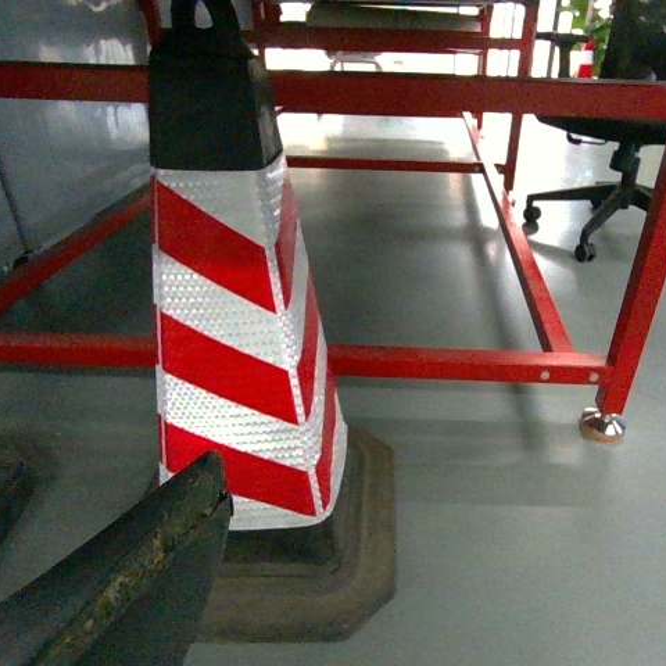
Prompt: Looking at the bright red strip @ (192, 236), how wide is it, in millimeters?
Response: Just about 52 mm.

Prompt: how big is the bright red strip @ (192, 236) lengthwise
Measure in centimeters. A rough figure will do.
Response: About 12 cm, I think.

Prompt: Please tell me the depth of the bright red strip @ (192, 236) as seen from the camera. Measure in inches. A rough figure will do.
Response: It's roughly 20 in from the lens.

